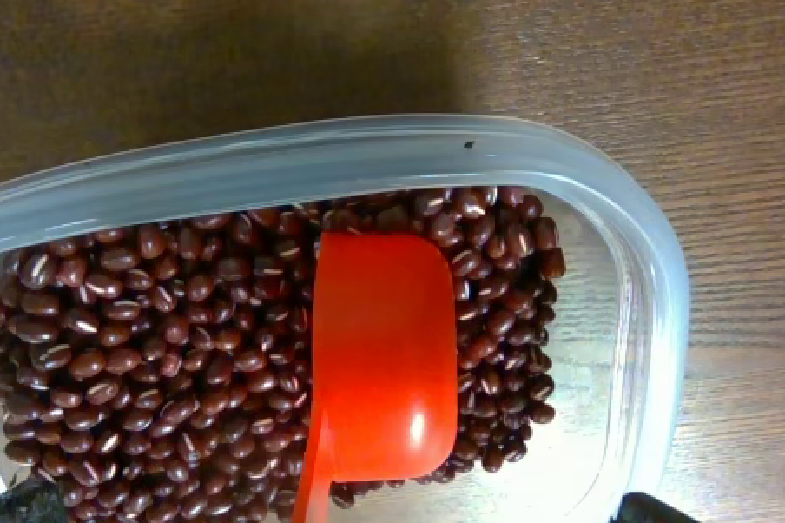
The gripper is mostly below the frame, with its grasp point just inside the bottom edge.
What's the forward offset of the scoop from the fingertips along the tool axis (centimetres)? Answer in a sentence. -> Depth-wise, along the approach, the scoop lies in front of the fingers by 1.9 cm.
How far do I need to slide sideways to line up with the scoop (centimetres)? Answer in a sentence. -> Lining my fingers up with the scoop takes a sideways move of 0.7 cm to the right.
